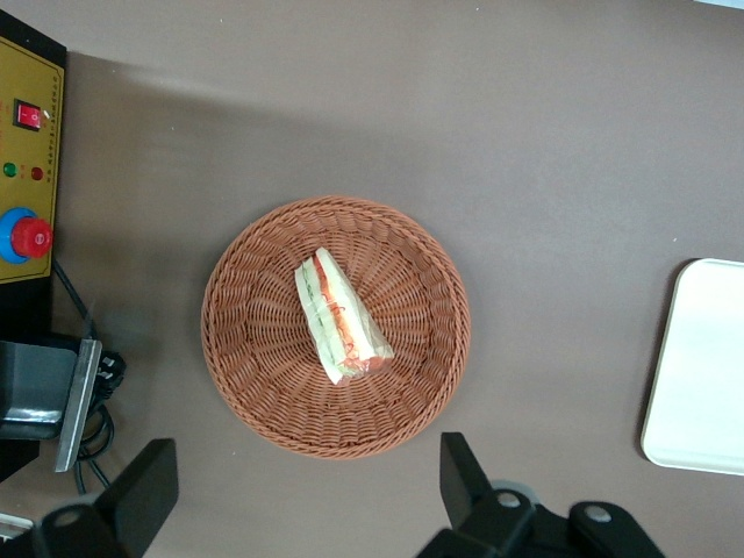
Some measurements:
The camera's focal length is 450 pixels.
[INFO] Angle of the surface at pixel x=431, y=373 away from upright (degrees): 28
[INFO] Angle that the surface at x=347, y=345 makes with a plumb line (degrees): 47
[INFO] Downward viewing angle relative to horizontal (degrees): 83
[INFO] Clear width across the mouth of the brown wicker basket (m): 0.27
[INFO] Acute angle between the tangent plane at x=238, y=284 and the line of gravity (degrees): 31
